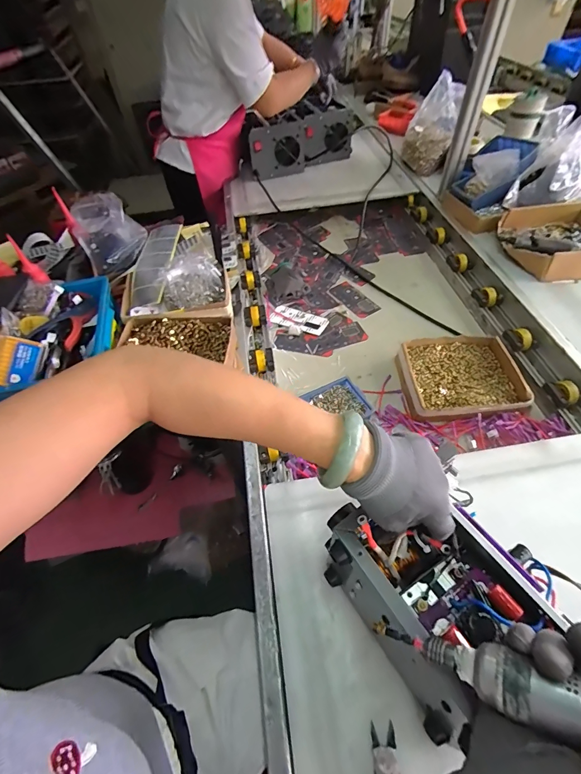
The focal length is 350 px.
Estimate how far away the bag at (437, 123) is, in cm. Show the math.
Opposite edges: (460, 83), (415, 174)
Real size ≈ 33.7 cm
Apparent size = √((460 − 415)² + (174 − 83)²) = 102 px
Depth = focal length × real size ÷ apparent size = 350 × 33.7 ÷ 102 = 115.6 cm
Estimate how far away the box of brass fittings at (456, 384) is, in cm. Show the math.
Opposite edges: (401, 389), (520, 372)
Real size ≈ 25.1 cm
Apparent size = √((520 − 401)² + (389 − 372)²) = 120 px
Depth = focal length × real size ÷ apparent size = 350 × 25.1 ÷ 120 = 73.2 cm
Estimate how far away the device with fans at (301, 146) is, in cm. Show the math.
Opposite edges: (249, 154), (356, 122)
Real size ≈ 39.3 cm
Apparent size = √((356 − 249)² + (154 − 122)²) = 112 px
Depth = focal length × real size ÷ apparent size = 350 × 39.3 ÷ 112 = 122.8 cm
